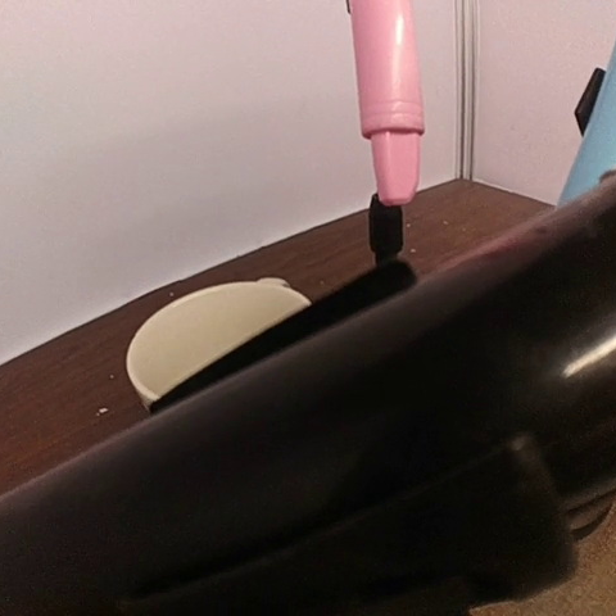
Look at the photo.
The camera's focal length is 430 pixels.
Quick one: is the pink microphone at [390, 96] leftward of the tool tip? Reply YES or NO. NO
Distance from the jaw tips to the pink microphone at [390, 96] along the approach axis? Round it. About 0.15 m
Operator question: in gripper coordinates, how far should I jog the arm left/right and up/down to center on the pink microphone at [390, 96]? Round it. Right by 0.02 m, up by 0.11 m
